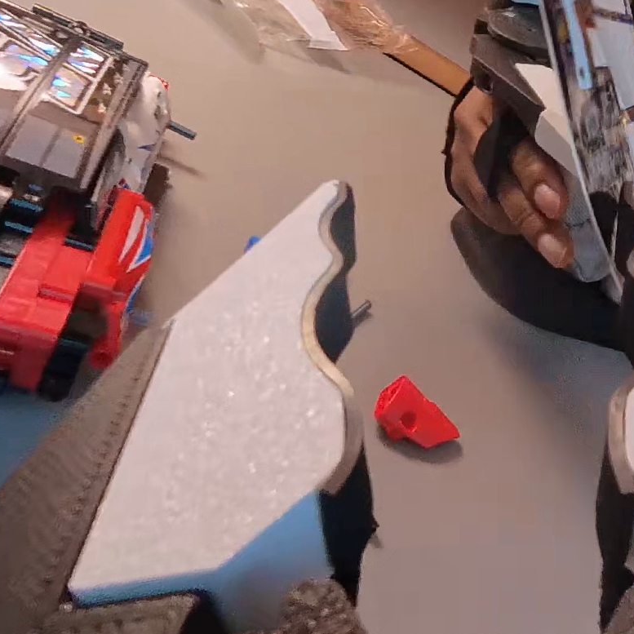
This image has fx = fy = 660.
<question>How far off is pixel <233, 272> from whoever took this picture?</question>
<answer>around 0.109 meters</answer>
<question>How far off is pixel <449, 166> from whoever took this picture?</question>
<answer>around 0.375 meters</answer>
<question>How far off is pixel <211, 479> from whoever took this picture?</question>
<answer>around 0.079 meters</answer>
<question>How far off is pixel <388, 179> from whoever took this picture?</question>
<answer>around 0.482 meters</answer>
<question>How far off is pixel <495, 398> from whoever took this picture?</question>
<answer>around 0.336 meters</answer>
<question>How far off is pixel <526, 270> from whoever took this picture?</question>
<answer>around 0.422 meters</answer>
